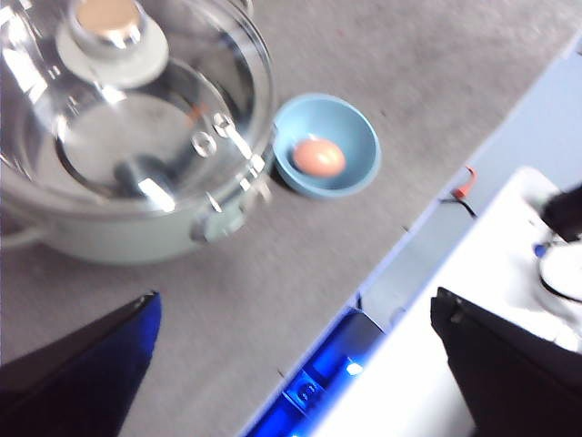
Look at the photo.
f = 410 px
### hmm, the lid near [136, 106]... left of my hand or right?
Measured against the claw, the lid near [136, 106] lies left.

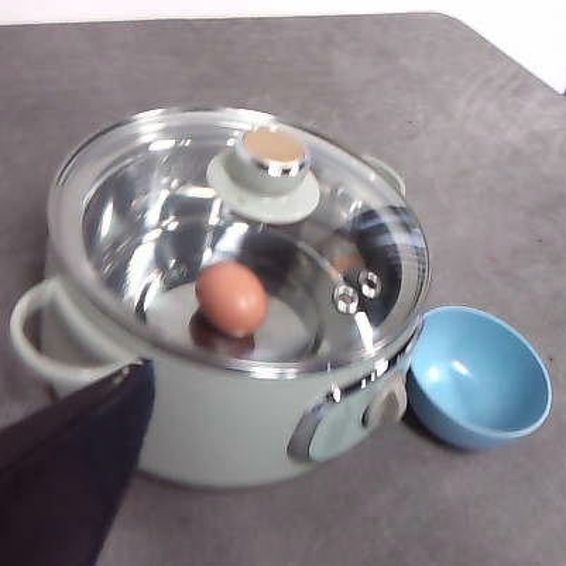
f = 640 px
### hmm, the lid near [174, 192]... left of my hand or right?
Measured against the claw, the lid near [174, 192] lies left.

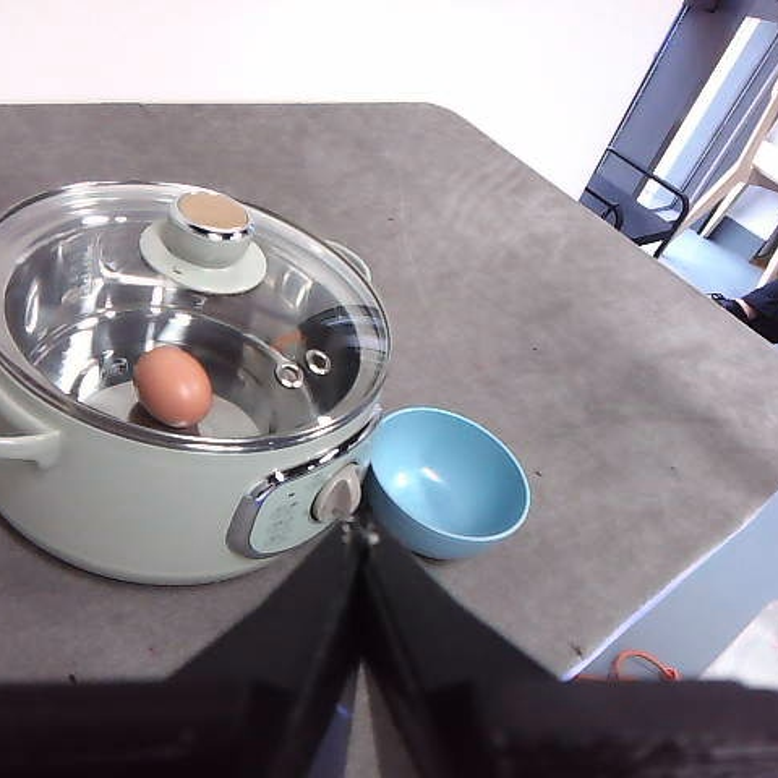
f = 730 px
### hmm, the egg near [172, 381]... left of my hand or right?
Measured against the claw, the egg near [172, 381] lies left.

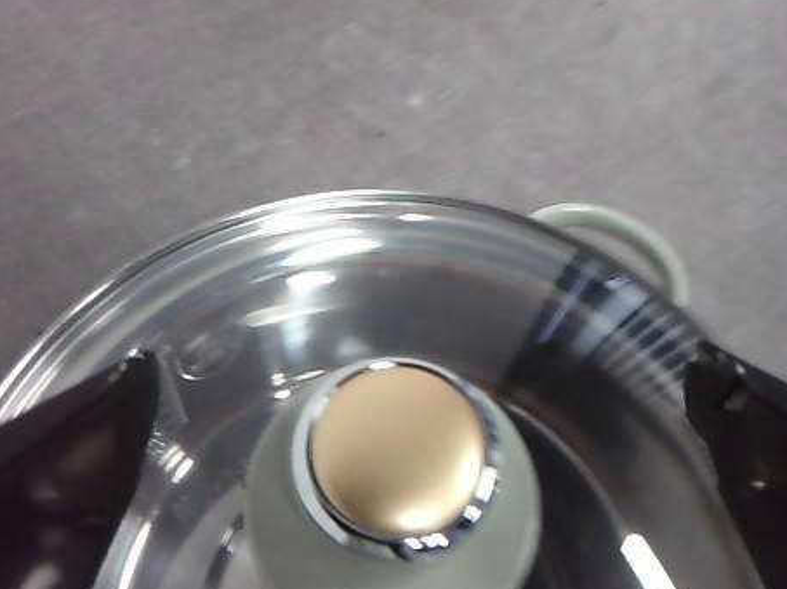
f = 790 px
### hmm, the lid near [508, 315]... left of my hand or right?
Measured against the claw, the lid near [508, 315] lies right.

